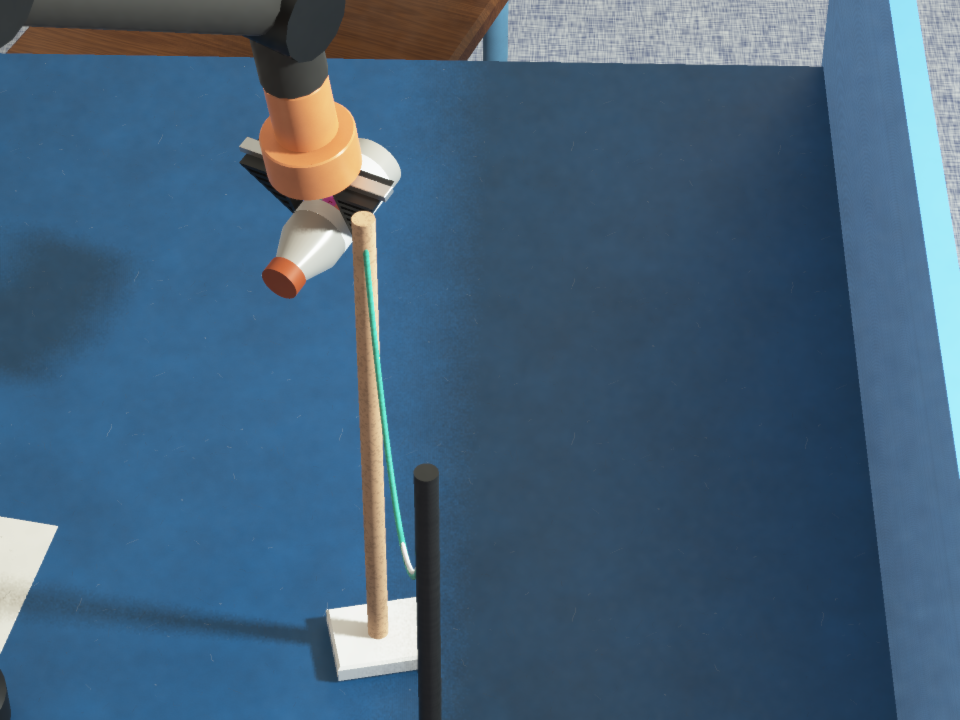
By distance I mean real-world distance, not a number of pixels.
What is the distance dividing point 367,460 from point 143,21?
32.8cm

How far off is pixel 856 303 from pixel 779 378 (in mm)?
91

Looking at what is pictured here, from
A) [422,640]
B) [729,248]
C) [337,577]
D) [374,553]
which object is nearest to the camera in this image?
[422,640]

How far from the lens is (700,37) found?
358.5cm

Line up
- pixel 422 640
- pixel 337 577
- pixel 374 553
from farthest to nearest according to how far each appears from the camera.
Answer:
pixel 337 577 → pixel 374 553 → pixel 422 640

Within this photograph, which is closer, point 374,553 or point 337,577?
point 374,553

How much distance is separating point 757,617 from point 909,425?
0.648 feet

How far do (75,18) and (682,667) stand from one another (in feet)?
2.12

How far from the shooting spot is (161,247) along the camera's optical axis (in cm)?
224.3

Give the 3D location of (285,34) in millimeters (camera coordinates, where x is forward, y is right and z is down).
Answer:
(1800, -130, -218)

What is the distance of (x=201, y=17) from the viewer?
1.73 m

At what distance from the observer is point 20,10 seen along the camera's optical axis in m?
1.55

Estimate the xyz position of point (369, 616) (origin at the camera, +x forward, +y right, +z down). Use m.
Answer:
(1.900, -0.078, 0.181)

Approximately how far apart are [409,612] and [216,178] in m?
0.54

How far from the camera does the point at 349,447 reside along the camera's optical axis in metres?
2.07

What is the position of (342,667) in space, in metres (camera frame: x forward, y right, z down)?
(1.895, -0.097, 0.217)

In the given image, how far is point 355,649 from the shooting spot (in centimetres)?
190.6

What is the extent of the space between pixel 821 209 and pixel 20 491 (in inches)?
28.31

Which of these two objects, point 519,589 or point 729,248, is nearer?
point 519,589

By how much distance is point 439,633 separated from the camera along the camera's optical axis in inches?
62.36

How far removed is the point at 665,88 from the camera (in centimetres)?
240.2

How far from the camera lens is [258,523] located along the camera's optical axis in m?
2.02

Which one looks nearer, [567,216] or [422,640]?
[422,640]
